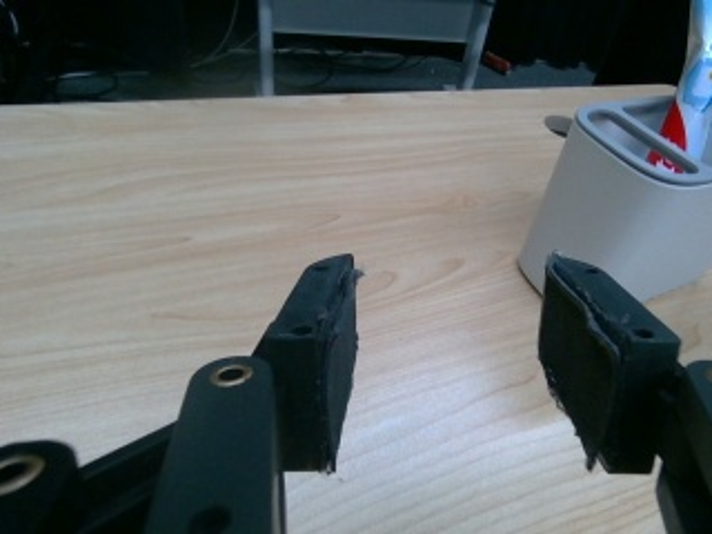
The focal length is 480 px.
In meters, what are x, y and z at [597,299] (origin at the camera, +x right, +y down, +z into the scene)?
(0.042, 0.006, 0.081)

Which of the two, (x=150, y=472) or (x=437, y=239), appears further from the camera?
(x=437, y=239)

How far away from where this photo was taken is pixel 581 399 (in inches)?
3.19

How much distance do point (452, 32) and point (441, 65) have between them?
0.401 m

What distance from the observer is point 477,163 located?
41.0 cm

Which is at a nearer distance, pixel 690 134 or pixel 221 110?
pixel 690 134

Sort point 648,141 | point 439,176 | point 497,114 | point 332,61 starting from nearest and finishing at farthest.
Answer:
point 648,141 < point 439,176 < point 497,114 < point 332,61

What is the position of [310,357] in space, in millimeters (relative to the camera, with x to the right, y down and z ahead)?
(-7, 14, 75)

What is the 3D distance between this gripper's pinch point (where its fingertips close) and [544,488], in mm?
161

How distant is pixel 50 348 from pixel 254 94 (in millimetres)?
1617

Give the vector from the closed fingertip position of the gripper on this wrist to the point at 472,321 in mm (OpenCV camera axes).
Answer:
(50, 25, 176)

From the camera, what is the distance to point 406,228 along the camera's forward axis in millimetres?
342

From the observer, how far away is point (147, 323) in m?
0.266

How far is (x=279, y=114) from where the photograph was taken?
43.0cm

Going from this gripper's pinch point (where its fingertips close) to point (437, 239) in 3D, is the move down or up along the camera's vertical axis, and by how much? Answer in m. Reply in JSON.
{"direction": "up", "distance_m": 0.027}

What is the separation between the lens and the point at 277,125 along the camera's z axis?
0.418m

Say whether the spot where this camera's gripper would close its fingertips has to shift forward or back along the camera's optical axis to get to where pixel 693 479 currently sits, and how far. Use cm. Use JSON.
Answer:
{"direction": "back", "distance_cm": 5.2}

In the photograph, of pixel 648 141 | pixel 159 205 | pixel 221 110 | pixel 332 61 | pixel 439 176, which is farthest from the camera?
pixel 332 61

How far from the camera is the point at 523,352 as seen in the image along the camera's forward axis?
0.275 meters

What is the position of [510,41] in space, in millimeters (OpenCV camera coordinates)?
(712, -1041, 2158)

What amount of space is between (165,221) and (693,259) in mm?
336

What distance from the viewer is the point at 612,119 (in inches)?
10.20

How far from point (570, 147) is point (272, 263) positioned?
0.611 feet

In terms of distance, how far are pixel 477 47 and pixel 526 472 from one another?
175.7 cm

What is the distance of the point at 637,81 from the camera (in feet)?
3.691

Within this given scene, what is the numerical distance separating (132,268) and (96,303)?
2.9 centimetres

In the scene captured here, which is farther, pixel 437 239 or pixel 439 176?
pixel 439 176
